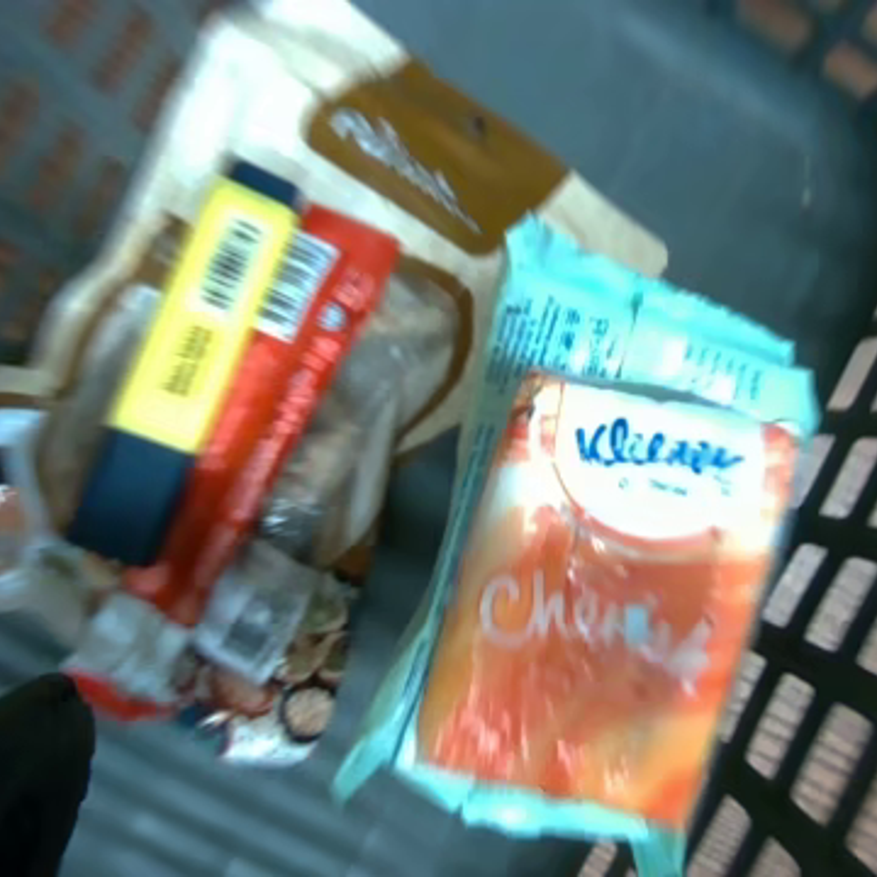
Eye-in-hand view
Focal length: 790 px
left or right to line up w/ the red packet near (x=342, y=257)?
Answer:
Left
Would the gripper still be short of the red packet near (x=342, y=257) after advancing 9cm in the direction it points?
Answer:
Yes
